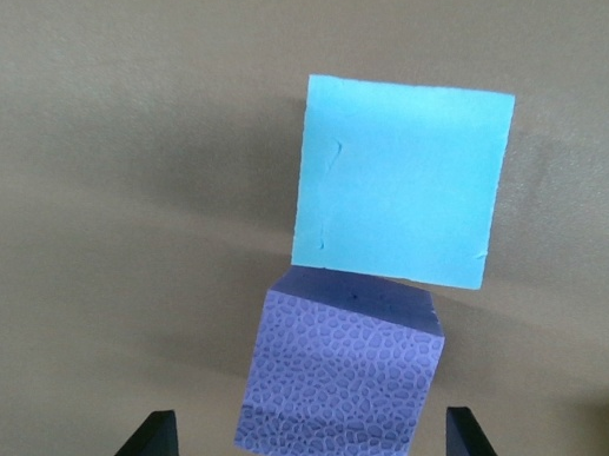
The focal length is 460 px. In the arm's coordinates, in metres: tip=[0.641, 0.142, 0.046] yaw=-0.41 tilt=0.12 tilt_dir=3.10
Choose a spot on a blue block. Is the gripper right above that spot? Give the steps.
Blue block: at (401, 169)
Where the gripper would land: (312, 416)
Error right in the picture ≈ 0.031 m
Error up in the picture ≈ 0.087 m
Picture right, in the arm's axes = (cos(yaw), sin(yaw)) = (cos(-0.41), sin(-0.41)) = (0.917, -0.399)
Picture up, in the arm's axes = (-sin(yaw), cos(yaw)) = (0.399, 0.917)
Move = error right · picture right + error up · picture up = 0.031 · (0.917, -0.399) + 0.087 · (0.399, 0.917) = (0.063, 0.067) m
Goal = tip + move = (0.641, 0.142) + (0.063, 0.067) = (0.704, 0.209) m
Distance to move = √(0.063² + 0.067²) = 0.092 m
Lined up (within 0.02 m)? 0.092 ≥ 0.02, so no
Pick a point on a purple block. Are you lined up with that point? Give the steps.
Purple block: at (348, 345)
Where the gripper would land: (312, 416)
Error right in the picture ≈ 0.015 m
Error up in the picture ≈ 0.029 m
Picture right, in the arm's axes = (cos(yaw), sin(yaw)) = (cos(-0.41), sin(-0.41)) = (0.917, -0.399)
Picture up, in the arm's axes = (-sin(yaw), cos(yaw)) = (0.399, 0.917)
Move = error right · picture right + error up · picture up = 0.015 · (0.917, -0.399) + 0.029 · (0.399, 0.917) = (0.025, 0.021) m
Goal = tip + move = (0.641, 0.142) + (0.025, 0.021) = (0.666, 0.163) m
Distance to move = √(0.025² + 0.021²) = 0.033 m
Lined up (within 0.02 m)? 0.033 ≥ 0.02, so no
